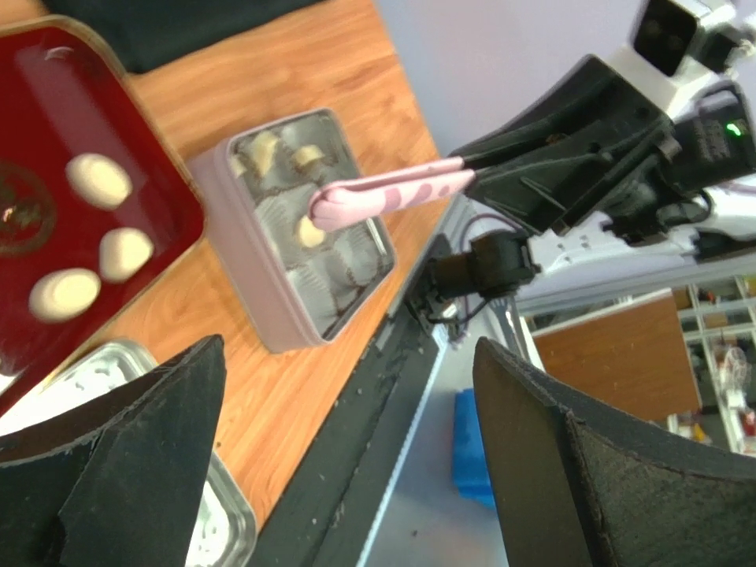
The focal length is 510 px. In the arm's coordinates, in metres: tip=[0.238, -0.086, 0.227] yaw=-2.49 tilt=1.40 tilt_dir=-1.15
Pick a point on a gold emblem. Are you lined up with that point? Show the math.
Gold emblem: at (0, 203)
Going straight down, the gripper lands at: (18, 418)
Error right in the image ≈ -0.039 m
Error up in the image ≈ 0.113 m
Image right, in the arm's axes = (cos(yaw), sin(yaw)) = (cos(-2.49), sin(-2.49)) = (-0.795, -0.606)
Image up, in the arm's axes = (-sin(yaw), cos(yaw)) = (0.606, -0.795)
Move = error right × image right + error up × image up = -0.039 × (-0.795, -0.606) + 0.113 × (0.606, -0.795) = (0.099, -0.066) m
New position = tip + move = (0.238, -0.086) + (0.099, -0.066) = (0.337, -0.152) m
Length of the move = √(0.099² + (-0.066)²) = 0.119 m
Lined up (within 0.02 m)? 0.119 ≥ 0.02, so no
